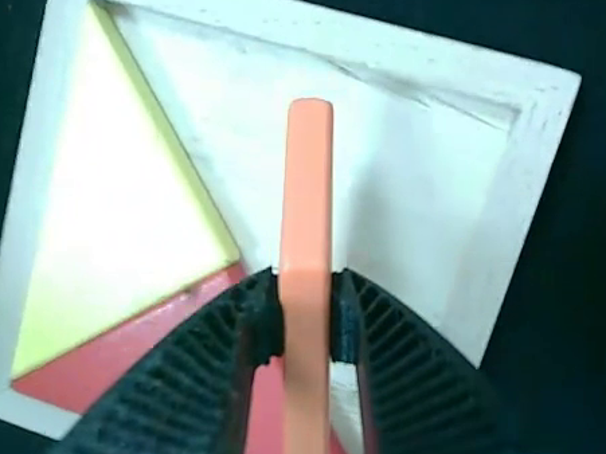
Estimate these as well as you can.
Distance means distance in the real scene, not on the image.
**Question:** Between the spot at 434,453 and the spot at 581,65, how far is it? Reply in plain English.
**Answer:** About 9.2cm, straight-line.

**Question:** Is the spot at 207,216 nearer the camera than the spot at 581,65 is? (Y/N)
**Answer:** N

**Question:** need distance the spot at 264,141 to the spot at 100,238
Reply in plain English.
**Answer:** Roughly 4.9cm.

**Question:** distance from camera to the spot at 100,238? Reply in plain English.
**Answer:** The depth is 15.9cm.

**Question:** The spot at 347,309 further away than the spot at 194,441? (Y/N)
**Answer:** Y

